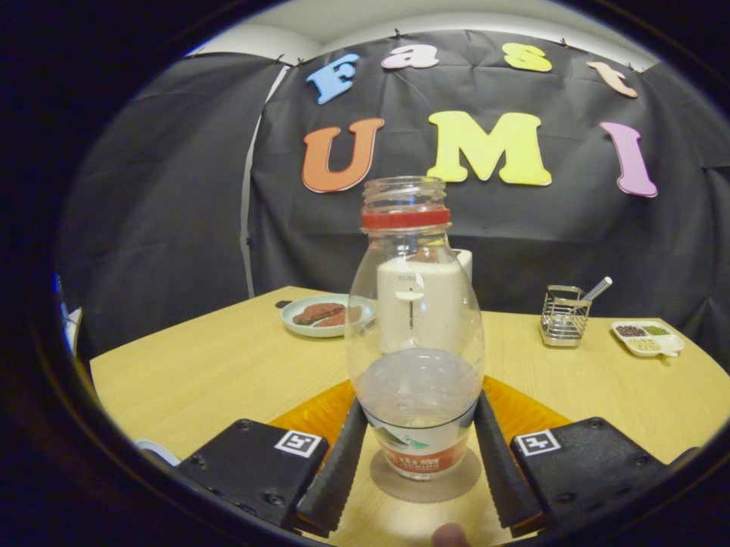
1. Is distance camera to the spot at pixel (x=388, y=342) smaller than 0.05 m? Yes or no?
No
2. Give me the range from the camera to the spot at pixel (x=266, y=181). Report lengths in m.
Close to 0.94 m.
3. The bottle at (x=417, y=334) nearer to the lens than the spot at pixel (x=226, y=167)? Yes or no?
Yes
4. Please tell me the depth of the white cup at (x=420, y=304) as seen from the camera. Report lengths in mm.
87 mm from the camera.
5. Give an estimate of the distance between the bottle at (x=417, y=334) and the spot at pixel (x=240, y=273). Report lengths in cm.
Around 105 cm, point to point.
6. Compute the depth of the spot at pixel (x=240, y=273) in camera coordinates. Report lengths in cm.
97 cm from the camera.
